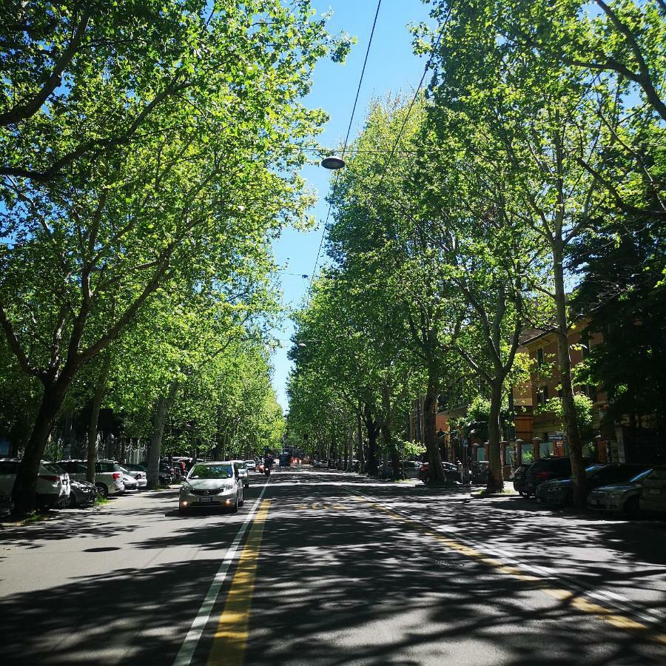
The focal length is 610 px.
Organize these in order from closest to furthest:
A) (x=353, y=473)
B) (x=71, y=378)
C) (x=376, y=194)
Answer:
(x=71, y=378) → (x=376, y=194) → (x=353, y=473)

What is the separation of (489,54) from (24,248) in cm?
1369

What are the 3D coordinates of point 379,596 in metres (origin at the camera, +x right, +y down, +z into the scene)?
(0.52, 2.95, 6.83)

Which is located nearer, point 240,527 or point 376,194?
point 240,527

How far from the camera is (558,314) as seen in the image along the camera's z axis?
67.0ft

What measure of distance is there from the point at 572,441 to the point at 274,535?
38.6ft

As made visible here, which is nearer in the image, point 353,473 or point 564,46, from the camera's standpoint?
point 564,46

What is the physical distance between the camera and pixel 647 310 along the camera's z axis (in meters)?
21.2

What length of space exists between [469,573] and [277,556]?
3.05 meters

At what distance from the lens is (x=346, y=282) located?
107ft

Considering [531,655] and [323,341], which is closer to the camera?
[531,655]

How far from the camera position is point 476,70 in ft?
51.8

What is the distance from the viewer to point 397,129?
2697 centimetres

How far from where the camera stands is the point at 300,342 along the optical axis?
1905 inches

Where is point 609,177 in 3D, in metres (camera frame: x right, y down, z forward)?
(8.25, -4.63, 18.20)

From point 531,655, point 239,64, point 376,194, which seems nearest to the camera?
point 531,655

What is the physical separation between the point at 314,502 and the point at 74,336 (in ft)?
31.4

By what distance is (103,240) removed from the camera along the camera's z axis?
1867cm

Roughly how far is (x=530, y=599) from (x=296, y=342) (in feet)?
147

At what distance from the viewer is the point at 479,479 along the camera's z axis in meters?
36.8

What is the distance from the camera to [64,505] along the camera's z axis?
20.9 metres

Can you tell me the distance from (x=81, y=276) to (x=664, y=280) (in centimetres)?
1643

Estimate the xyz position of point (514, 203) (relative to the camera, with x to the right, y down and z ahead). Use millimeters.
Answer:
(6468, -4597, 21703)
